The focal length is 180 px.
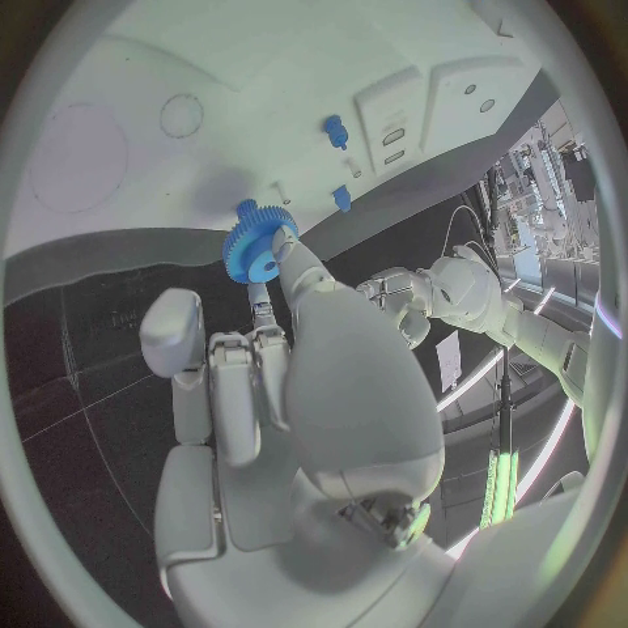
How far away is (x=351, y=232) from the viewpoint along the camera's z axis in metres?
0.453

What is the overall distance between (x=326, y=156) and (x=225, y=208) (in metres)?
0.105

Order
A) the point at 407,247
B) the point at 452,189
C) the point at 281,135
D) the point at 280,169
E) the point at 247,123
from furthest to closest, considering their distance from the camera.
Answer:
the point at 407,247
the point at 452,189
the point at 280,169
the point at 281,135
the point at 247,123

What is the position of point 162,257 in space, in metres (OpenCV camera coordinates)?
(-0.168, -0.053, 0.159)

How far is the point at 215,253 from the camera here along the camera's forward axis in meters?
0.224

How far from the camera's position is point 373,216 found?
38.8cm

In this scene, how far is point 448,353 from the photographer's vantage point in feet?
3.036

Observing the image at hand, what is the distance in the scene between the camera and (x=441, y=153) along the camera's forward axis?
0.568 ft

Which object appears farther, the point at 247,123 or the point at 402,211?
the point at 402,211

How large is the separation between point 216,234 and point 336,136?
155 millimetres

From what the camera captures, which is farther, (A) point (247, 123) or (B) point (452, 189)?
(B) point (452, 189)

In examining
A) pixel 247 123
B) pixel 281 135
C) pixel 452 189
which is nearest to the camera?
pixel 247 123

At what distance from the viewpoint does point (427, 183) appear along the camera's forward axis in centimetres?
28.1

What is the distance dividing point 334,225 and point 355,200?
0.085m

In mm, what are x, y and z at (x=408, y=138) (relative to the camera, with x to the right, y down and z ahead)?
(103, -143, 127)

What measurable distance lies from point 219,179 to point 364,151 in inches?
5.63

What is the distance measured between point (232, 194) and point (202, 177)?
0.038 meters

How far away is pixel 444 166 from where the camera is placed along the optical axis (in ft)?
0.711

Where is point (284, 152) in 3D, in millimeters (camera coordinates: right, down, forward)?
(-18, -104, 118)

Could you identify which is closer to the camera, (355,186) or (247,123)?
(247,123)

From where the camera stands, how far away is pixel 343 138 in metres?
0.105

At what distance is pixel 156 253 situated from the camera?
0.477 ft

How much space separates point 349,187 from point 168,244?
0.233 metres
